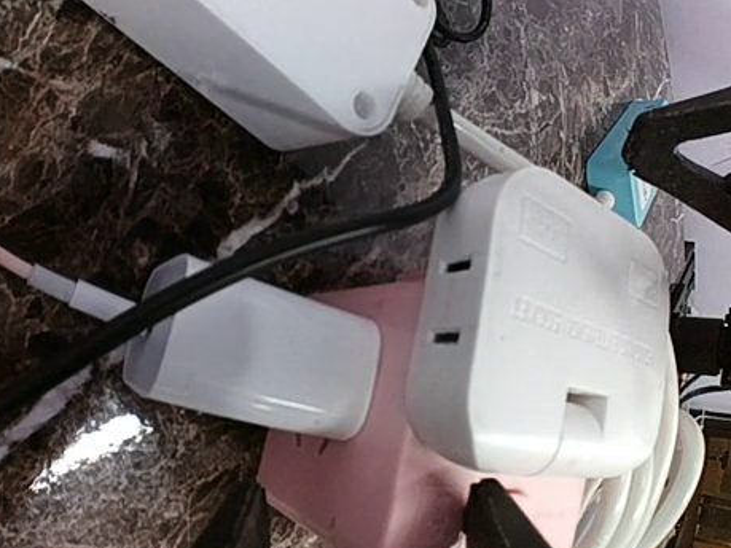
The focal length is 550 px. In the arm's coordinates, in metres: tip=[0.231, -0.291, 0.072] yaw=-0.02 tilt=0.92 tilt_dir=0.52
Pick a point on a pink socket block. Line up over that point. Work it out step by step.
Pink socket block: at (381, 497)
Spot straight below the gripper: (375, 507)
Error right in the image ≈ -0.001 m
Error up in the image ≈ 0.003 m
Image right, in the arm's axes = (cos(yaw), sin(yaw)) = (cos(-0.02), sin(-0.02)) = (1.000, -0.020)
Image up, in the arm's axes = (-sin(yaw), cos(yaw)) = (0.020, 1.000)
Move = error right × image right + error up × image up = -0.001 × (1.000, -0.020) + 0.003 × (0.020, 1.000) = (-0.001, 0.003) m
New position = tip + move = (0.231, -0.291) + (-0.001, 0.003) = (0.230, -0.288) m
Distance to move = √((-0.001)² + 0.003²) = 0.003 m
Lined up already (within 0.02 m)? 0.003 < 0.02, so yes
